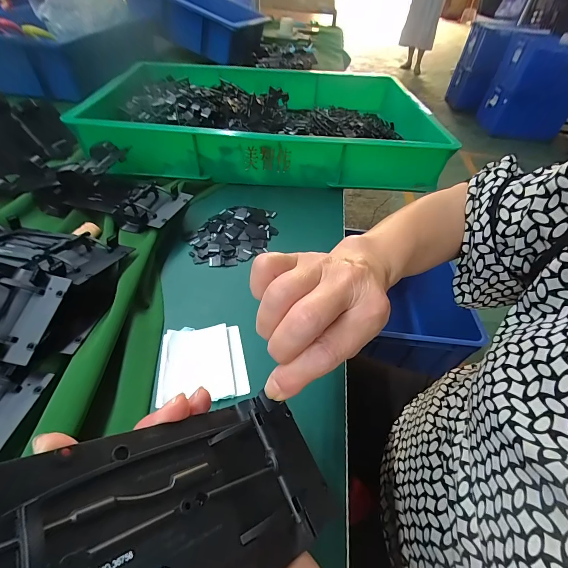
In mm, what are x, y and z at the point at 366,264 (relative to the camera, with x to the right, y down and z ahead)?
(57, -13, 210)

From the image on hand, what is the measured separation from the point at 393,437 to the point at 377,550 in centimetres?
13.5

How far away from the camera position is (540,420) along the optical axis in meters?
0.202

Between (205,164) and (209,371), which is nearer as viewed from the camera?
(209,371)

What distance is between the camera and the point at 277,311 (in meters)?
0.158

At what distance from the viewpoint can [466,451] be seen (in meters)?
0.268

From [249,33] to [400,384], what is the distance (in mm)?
1019

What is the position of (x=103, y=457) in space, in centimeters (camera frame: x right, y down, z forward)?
(-6.7, 6.4, 11.3)

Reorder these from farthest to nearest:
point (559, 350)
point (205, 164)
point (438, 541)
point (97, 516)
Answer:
1. point (205, 164)
2. point (438, 541)
3. point (559, 350)
4. point (97, 516)

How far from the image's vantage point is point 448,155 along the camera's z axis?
0.444 metres

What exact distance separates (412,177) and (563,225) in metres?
0.267

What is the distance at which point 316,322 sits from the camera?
14.8 cm

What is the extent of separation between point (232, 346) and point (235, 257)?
12.1 centimetres

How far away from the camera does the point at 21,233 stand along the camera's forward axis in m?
0.326

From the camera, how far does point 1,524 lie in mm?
87

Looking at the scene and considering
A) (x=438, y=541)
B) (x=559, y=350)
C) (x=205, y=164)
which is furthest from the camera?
(x=205, y=164)

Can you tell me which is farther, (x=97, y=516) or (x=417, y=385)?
(x=417, y=385)

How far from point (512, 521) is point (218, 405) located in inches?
8.34

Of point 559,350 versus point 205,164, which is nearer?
point 559,350

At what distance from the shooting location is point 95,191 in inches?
15.18

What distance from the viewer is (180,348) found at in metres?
0.273

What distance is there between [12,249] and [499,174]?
0.475 metres

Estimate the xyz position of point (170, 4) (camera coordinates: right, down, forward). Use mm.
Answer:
(-325, -801, 876)
